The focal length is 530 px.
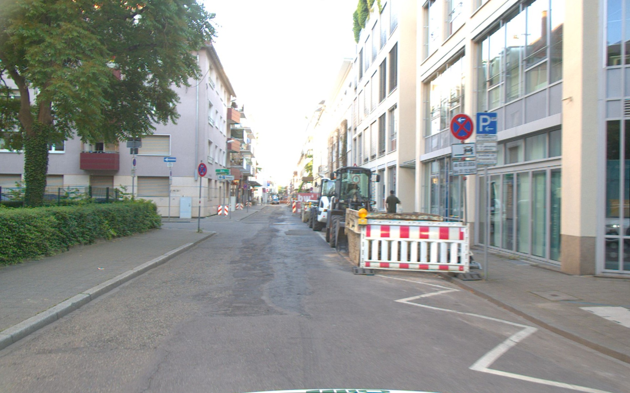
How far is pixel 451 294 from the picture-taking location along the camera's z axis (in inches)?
336

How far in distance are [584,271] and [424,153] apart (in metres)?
12.7

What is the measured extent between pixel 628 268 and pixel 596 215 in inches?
44.7

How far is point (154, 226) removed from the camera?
23.7m

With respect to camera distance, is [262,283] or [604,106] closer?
[262,283]

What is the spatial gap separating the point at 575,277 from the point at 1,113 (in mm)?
23642

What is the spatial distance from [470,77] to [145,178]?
26.3 metres

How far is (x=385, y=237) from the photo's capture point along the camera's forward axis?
1103 centimetres

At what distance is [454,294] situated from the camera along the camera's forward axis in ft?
28.0

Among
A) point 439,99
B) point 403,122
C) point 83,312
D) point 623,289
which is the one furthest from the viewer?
point 403,122

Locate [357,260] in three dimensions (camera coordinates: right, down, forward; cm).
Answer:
(90, 155, 1279)

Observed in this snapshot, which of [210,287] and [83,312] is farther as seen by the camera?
[210,287]

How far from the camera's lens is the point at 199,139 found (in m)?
37.1

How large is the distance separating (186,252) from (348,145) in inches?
1421

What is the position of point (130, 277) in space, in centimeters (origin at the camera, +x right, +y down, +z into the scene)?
(-375, 159, 1049)

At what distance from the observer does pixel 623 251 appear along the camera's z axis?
10.4 meters

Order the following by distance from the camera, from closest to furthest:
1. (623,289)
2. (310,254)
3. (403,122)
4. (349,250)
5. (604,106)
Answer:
(623,289) → (604,106) → (310,254) → (349,250) → (403,122)

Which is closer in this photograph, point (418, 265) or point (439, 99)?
point (418, 265)

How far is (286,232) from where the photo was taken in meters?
22.9

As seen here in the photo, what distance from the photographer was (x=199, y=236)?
64.7 ft

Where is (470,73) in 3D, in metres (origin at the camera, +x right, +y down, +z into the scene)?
(4.91, -3.75, 17.32)

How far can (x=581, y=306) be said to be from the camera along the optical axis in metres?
7.59

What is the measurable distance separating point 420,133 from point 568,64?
40.0ft
